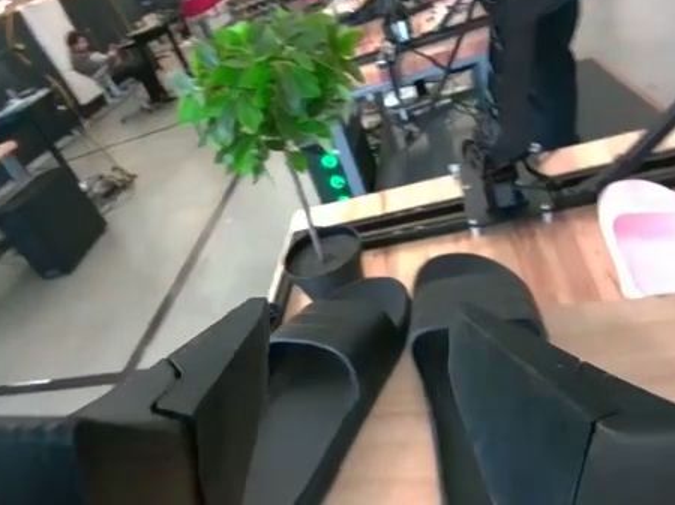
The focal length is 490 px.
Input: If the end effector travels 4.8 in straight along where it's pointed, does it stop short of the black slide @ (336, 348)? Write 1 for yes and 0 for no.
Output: 1
